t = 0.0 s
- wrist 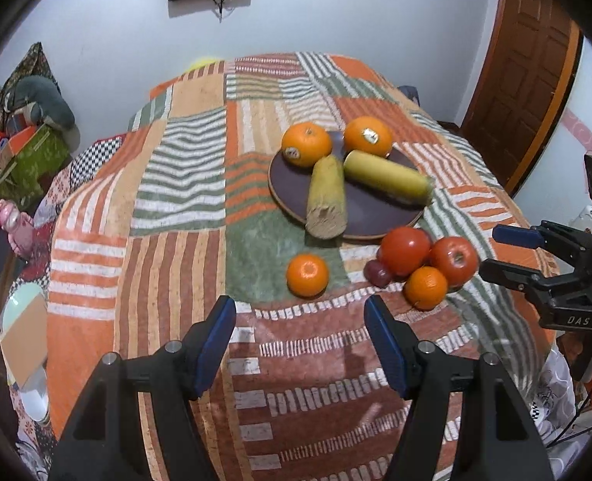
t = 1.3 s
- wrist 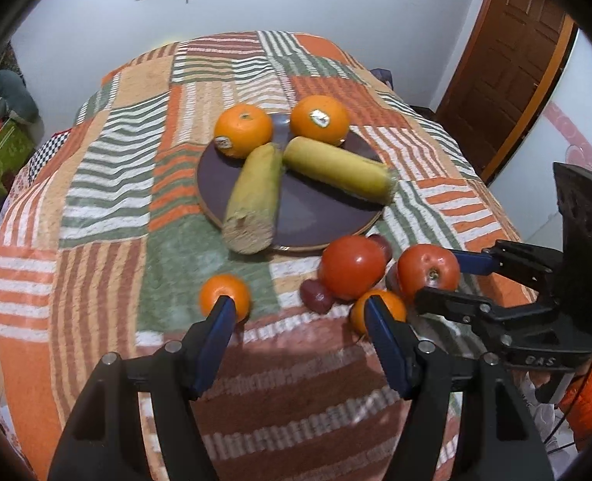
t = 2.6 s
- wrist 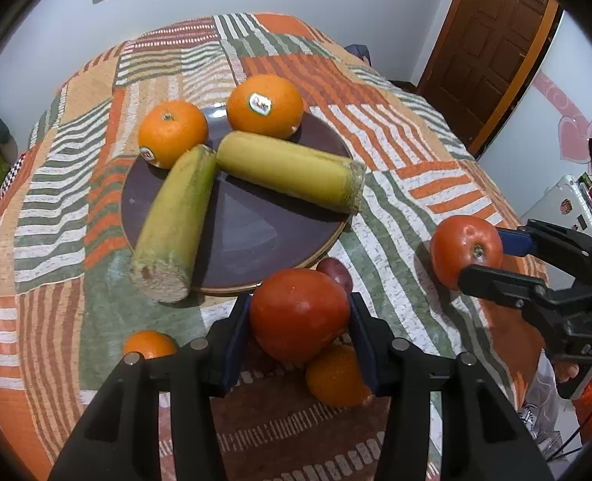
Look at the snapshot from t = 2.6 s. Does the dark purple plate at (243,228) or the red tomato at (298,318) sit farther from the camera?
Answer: I'd go with the dark purple plate.
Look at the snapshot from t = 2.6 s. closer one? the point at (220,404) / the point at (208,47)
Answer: That would be the point at (220,404).
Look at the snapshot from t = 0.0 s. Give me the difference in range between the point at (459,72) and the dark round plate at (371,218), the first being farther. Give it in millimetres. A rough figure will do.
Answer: Approximately 1002 mm.
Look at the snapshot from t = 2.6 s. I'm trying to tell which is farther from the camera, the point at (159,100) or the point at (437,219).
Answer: The point at (159,100) is more distant.
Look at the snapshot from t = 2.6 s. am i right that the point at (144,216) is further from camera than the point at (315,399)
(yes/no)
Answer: Yes
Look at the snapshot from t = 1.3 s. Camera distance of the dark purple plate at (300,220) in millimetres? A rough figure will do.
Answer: 205 mm from the camera.
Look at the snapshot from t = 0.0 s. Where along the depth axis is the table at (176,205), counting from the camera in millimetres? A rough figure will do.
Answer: It's roughly 268 mm from the lens.
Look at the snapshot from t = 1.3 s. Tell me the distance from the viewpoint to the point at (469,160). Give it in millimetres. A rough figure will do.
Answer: Its depth is about 1533 mm.
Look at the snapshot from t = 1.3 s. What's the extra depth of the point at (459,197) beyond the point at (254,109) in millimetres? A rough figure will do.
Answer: Something like 37 mm.
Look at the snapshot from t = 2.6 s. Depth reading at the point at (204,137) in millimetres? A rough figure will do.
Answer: 177 mm, roughly.
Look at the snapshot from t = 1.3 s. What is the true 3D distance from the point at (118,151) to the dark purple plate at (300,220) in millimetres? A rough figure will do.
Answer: My estimate is 276 mm.
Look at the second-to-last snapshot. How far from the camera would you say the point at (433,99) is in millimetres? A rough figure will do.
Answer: The depth is 1668 mm.
